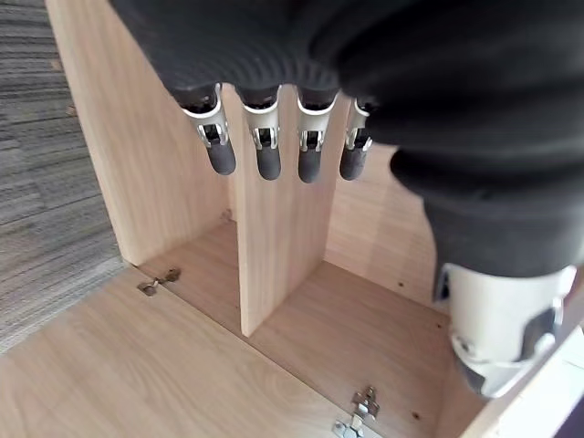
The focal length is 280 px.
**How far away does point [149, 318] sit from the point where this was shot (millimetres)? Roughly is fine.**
The z-distance from the camera to point [149, 318] is 632 mm.

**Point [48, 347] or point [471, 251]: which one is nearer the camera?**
Looking at point [48, 347] and point [471, 251], the camera sits closer to point [471, 251].

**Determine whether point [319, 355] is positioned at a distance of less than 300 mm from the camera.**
no

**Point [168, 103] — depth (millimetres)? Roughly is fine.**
The depth of point [168, 103] is 667 mm.

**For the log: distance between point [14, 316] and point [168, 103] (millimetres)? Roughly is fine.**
The actual distance between point [14, 316] and point [168, 103] is close to 587 mm.

